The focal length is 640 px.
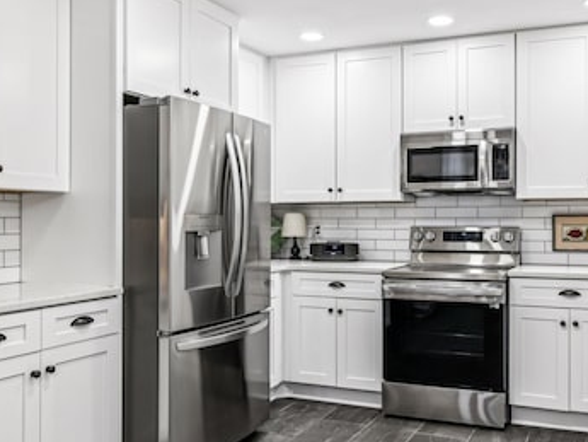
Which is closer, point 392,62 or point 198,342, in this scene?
point 198,342

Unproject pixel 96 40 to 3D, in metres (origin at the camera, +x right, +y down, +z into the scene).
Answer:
(-0.91, -0.84, 3.09)

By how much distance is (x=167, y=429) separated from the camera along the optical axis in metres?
2.95

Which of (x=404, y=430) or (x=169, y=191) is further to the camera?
(x=404, y=430)

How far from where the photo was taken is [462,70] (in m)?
4.08

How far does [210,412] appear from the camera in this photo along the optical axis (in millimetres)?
3171

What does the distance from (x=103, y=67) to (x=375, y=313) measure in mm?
2173

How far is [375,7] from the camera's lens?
142 inches

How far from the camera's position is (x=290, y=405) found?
426 cm

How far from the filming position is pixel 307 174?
461 cm

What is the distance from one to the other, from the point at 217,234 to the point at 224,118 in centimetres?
58

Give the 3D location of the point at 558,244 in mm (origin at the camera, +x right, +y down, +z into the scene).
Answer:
(1754, 159, 4082)

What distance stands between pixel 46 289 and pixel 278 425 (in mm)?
1617

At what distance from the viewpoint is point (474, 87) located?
4045 millimetres

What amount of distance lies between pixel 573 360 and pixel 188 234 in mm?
2281

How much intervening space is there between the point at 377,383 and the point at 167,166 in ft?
6.69

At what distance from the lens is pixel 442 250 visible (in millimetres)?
4355

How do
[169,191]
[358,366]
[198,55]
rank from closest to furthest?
[169,191] < [198,55] < [358,366]

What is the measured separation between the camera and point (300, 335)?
170 inches

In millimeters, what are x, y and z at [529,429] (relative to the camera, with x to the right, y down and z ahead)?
(1386, 1226, 3637)

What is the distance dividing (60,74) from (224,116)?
0.77 meters

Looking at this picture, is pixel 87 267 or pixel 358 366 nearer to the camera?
pixel 87 267

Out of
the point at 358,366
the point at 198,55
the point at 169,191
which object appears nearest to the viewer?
the point at 169,191
